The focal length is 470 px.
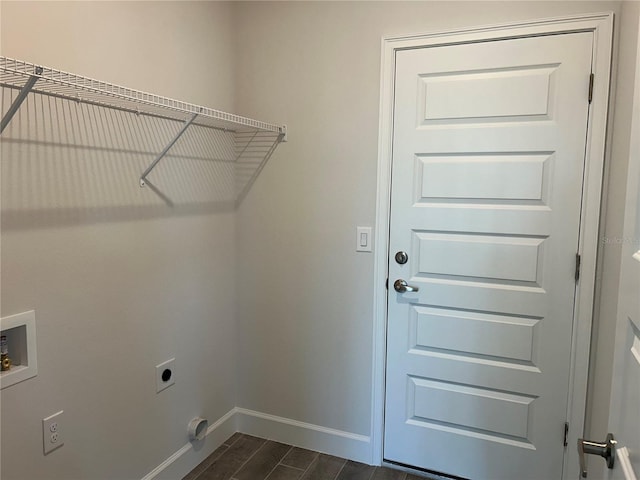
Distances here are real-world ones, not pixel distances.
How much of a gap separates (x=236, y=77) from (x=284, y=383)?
5.48ft

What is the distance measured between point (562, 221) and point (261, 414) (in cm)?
184

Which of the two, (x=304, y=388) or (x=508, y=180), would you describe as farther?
(x=304, y=388)

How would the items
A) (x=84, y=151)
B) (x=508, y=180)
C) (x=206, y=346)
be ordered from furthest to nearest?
(x=206, y=346)
(x=508, y=180)
(x=84, y=151)

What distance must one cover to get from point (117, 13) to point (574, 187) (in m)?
1.91

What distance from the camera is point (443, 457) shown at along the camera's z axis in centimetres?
225

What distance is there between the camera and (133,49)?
72.9 inches

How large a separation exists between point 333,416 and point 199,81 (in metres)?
1.82

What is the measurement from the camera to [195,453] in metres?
2.34

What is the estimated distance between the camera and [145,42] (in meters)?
1.91

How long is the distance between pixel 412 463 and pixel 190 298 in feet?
4.47

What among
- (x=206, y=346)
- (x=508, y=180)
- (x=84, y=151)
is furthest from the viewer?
(x=206, y=346)

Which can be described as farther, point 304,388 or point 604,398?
point 304,388

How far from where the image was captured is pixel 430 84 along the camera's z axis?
209 centimetres

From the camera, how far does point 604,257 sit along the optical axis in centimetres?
185

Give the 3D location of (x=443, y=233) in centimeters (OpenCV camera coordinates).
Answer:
(57, -3, 214)

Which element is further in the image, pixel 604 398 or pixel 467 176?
pixel 467 176

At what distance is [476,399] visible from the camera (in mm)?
2154

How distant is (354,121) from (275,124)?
1.41 feet

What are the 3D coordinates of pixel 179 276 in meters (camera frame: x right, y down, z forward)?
(-0.65, 0.17, 2.17)

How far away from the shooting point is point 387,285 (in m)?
2.27

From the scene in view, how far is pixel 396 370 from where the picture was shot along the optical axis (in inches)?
90.4

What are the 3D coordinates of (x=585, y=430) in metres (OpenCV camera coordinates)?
(1.12, 0.80, 1.96)
